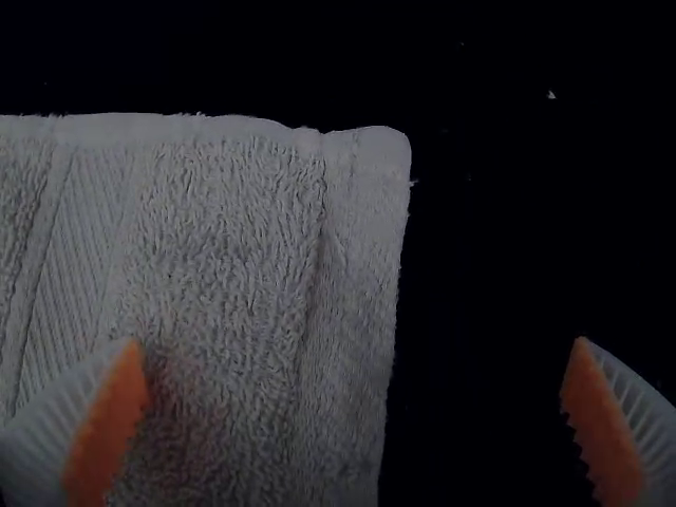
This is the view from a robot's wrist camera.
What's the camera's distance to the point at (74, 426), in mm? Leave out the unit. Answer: 98
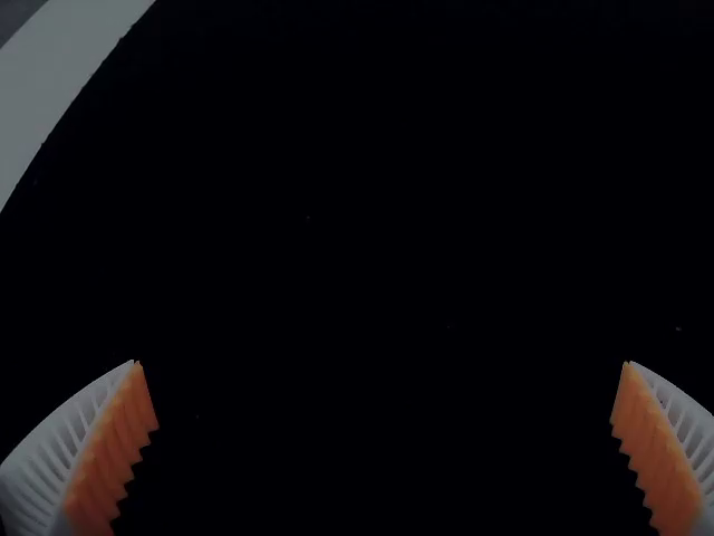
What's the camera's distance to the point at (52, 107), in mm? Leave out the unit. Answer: 351
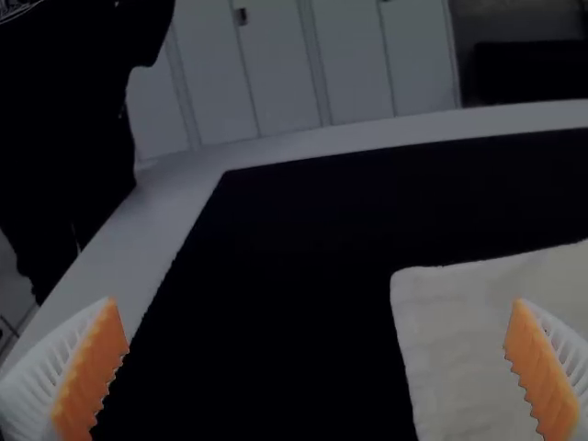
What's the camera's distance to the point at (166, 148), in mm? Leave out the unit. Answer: 3832
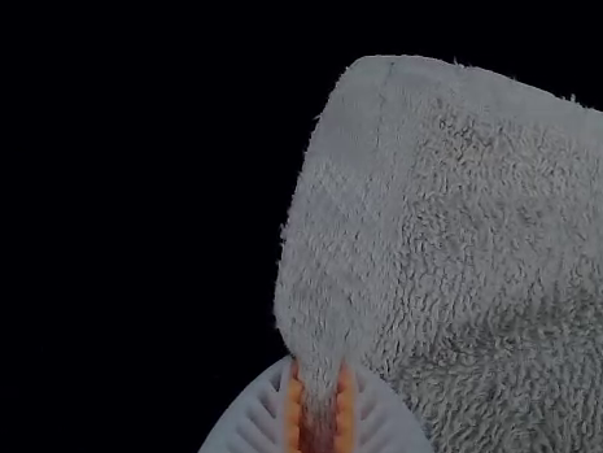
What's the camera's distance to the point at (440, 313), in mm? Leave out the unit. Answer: 148
